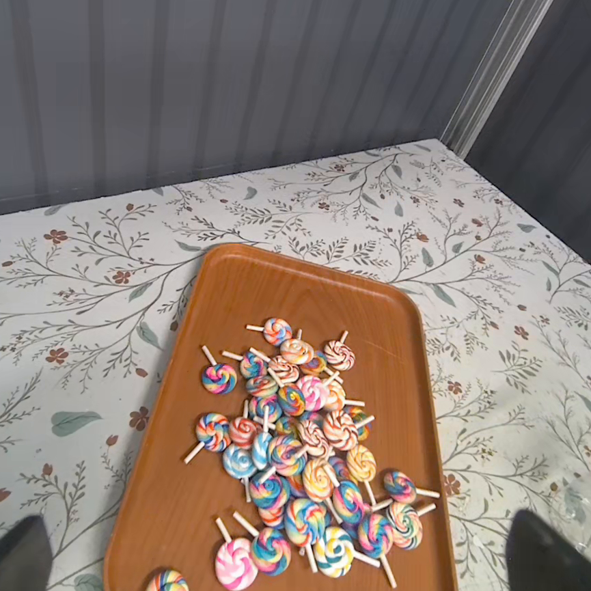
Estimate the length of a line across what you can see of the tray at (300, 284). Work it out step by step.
Physical size ≈ 22.7 cm
Opposite edges: (145, 432), (446, 494)
Apparent size = √((446 − 145)² + (494 − 432)²) = 307 px
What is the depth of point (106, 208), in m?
0.47
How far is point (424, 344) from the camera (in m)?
0.43
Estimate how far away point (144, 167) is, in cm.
49.4
